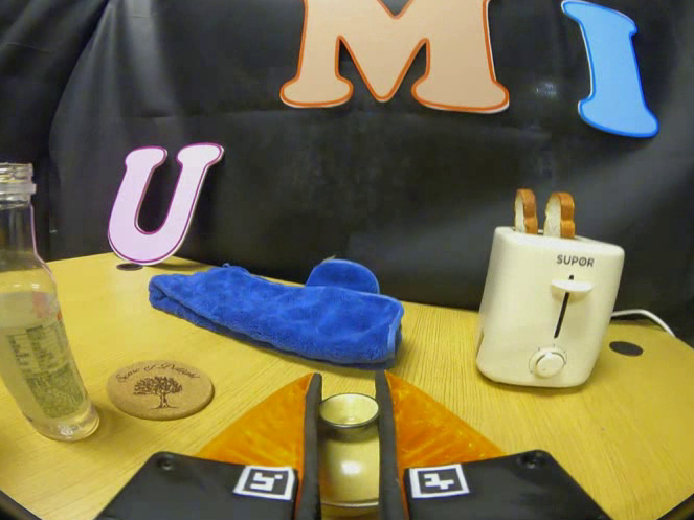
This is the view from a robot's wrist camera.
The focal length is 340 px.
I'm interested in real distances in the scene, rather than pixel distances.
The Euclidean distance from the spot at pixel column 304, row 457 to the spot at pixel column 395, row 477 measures 28 mm.
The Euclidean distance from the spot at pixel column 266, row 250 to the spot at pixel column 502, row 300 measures 471 mm.
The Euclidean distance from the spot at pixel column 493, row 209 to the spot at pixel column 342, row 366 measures 365 mm.
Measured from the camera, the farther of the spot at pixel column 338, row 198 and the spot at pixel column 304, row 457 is the spot at pixel column 338, row 198.
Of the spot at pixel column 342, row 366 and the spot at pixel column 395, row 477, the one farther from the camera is the spot at pixel column 342, row 366.
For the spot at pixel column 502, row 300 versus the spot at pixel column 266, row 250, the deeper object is the spot at pixel column 266, row 250.
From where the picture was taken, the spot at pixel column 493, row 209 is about 504 mm away.
